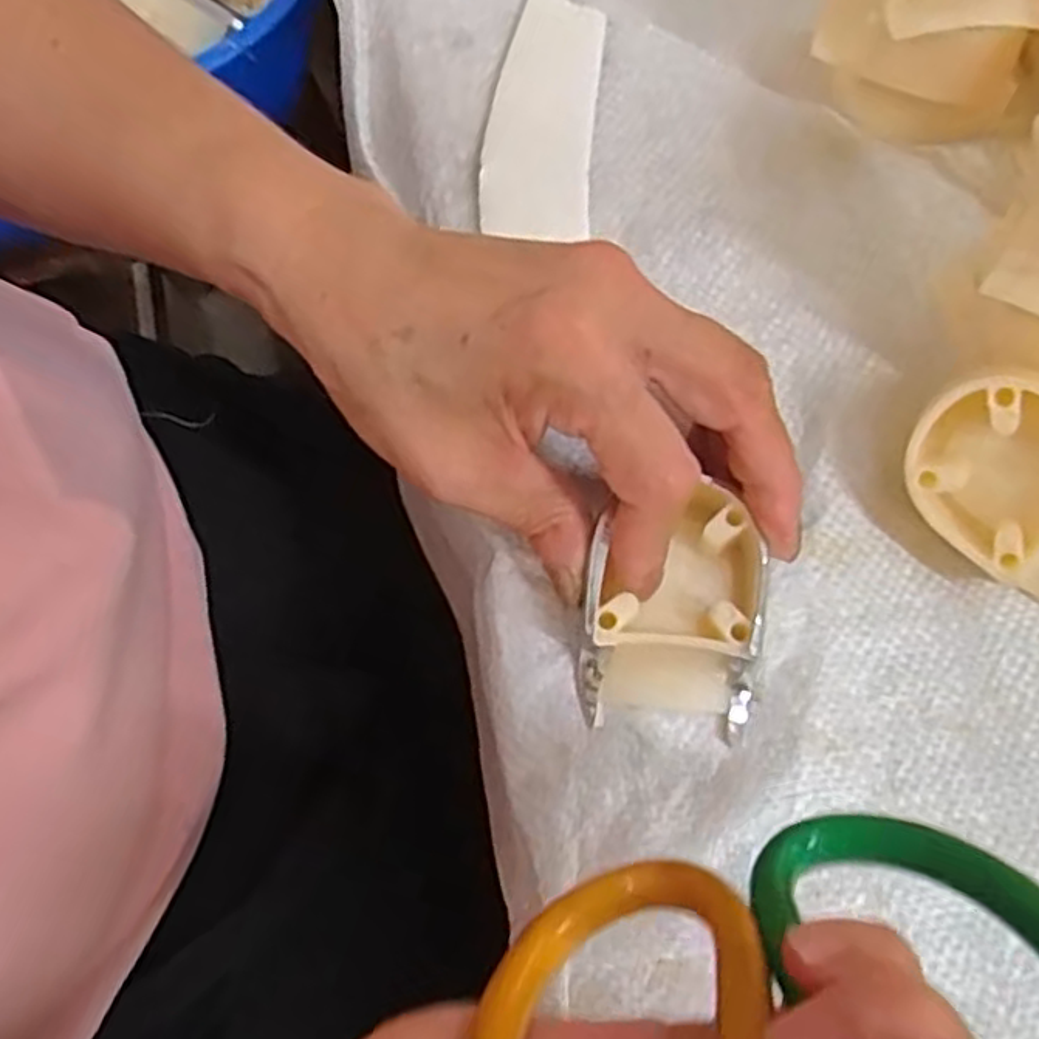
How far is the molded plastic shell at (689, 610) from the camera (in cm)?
23.4
